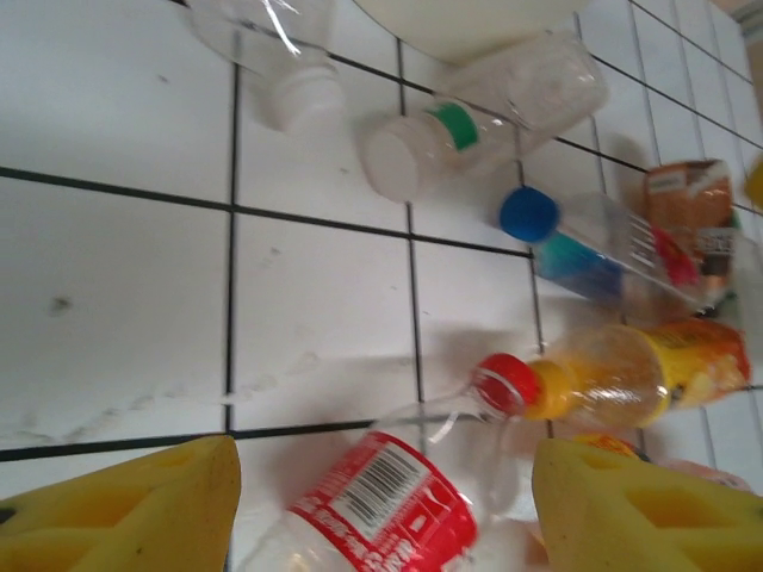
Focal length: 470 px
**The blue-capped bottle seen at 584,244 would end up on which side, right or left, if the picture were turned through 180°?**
left

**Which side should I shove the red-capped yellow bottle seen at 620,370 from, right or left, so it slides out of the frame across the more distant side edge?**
right

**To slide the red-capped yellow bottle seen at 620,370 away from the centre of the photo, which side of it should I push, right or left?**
left

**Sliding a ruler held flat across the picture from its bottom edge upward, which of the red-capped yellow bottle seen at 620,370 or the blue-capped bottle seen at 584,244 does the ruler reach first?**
the red-capped yellow bottle

